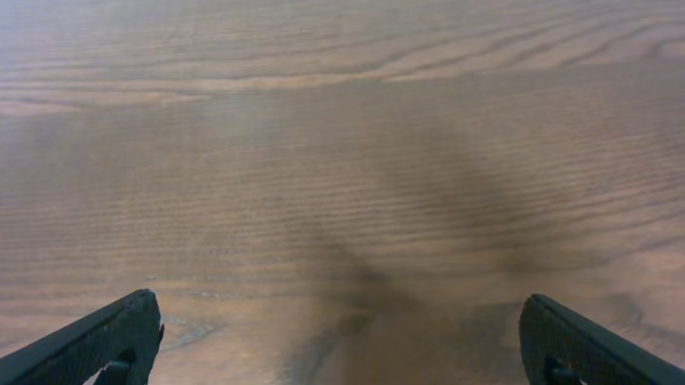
Who's closer to the camera, point (634, 262) or point (365, 84)? Reply in plain English.
=> Point (634, 262), by the look of it.
Which is farther away in this picture, point (225, 126) or point (661, 237)? Reply in plain English.
=> My answer is point (225, 126).
Looking at this photo, is point (142, 258) or point (684, 30) farther from where the picture was taken? Reply in plain English.
=> point (684, 30)
what's the real distance point (634, 41) to point (225, 126)
(in cm) Reply in plain English.
=> 33.8 cm
distance camera point (634, 41)
(in cm) Reply in plain English.
=> 30.5 cm.
